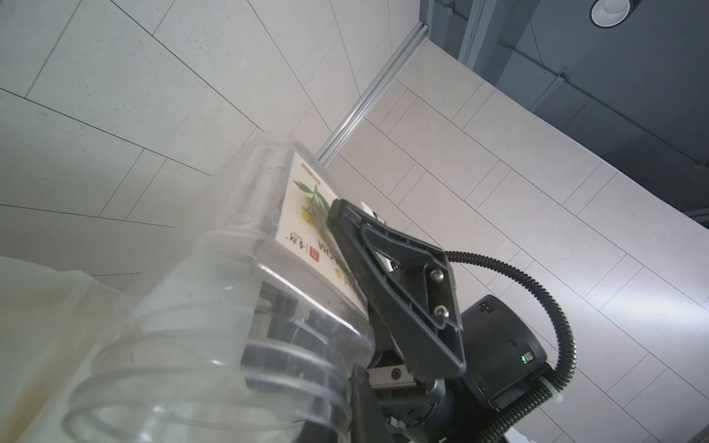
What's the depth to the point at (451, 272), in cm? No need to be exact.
15
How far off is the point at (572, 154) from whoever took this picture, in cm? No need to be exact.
59
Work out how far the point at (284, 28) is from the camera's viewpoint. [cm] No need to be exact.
40
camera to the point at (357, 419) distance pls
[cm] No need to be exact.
7
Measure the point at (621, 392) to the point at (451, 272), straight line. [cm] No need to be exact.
73
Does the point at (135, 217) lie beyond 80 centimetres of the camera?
no
